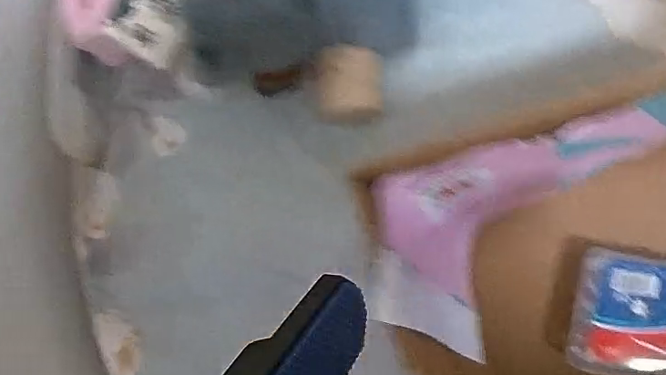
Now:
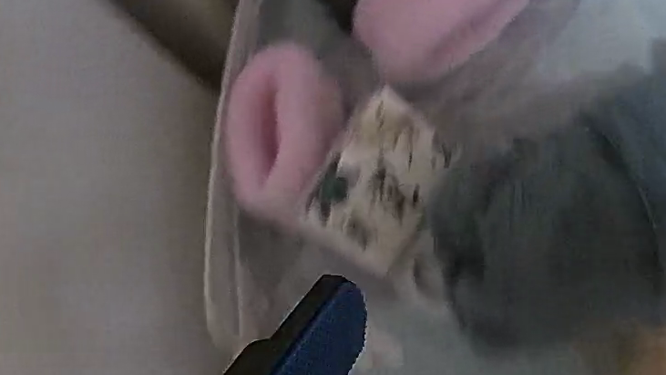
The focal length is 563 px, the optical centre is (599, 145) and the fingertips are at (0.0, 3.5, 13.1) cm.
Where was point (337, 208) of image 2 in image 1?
[125, 21]
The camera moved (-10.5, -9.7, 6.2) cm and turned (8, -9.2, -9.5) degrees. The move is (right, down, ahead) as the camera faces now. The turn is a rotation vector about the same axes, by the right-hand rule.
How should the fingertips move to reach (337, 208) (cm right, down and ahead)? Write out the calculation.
Match in image 1: (125, 21)
Lens distortion: too large to triangulate
Depth by eye: about 20.9 cm
Right of the camera: about -10.6 cm
Down from the camera: about 2.5 cm
Offset = (right, down, depth) - fingertips = (-10.6, 2.5, 20.9) - (0.0, 3.5, 13.1) = (-10.6, -1.0, 7.8) cm
Between the fingers? no
